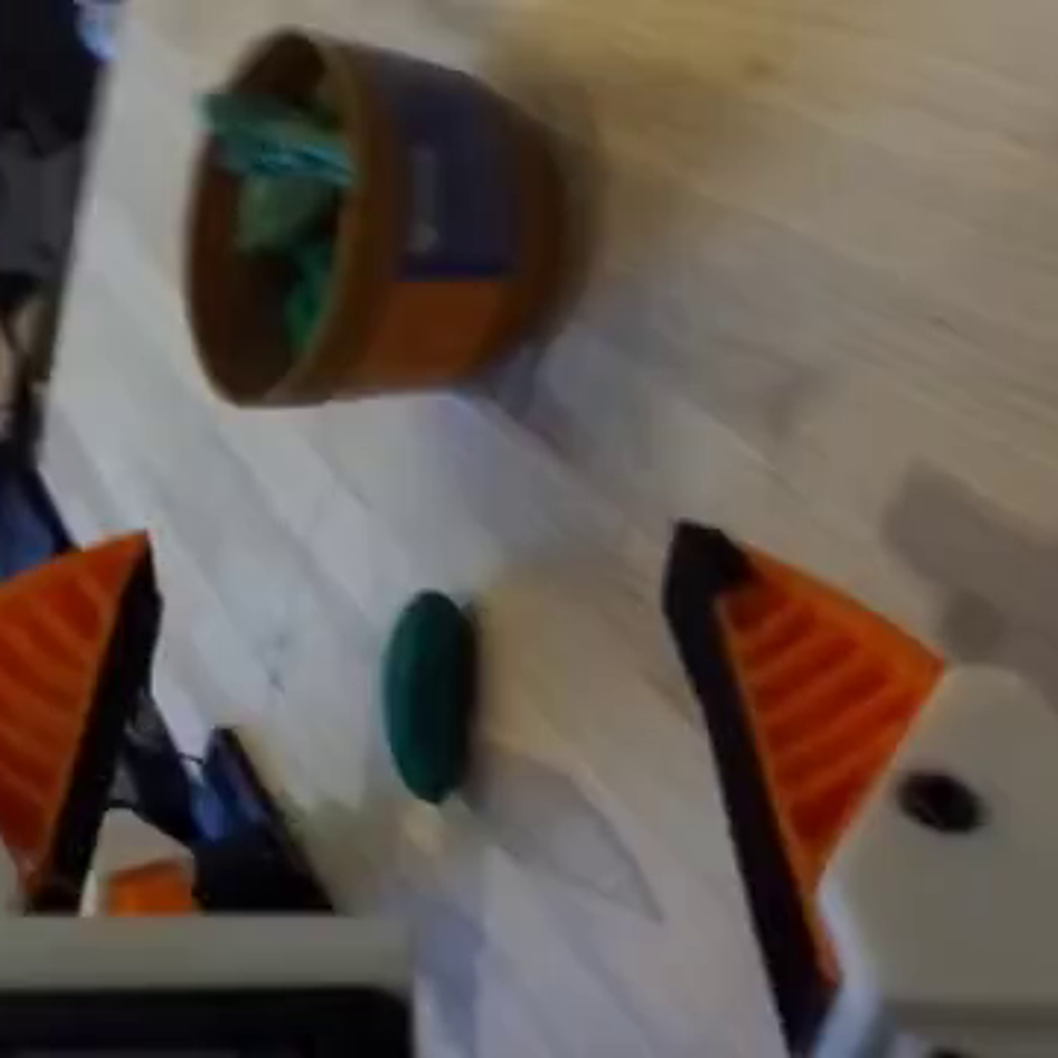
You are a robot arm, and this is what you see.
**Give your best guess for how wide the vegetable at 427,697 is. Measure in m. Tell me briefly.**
Something like 0.038 meters.

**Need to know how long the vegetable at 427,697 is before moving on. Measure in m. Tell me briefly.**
0.087 meters, roughly.

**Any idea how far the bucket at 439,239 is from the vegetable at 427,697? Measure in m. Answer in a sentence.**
I'd say 0.185 meters.

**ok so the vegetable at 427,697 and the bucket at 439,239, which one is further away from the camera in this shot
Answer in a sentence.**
The vegetable sits farther back.

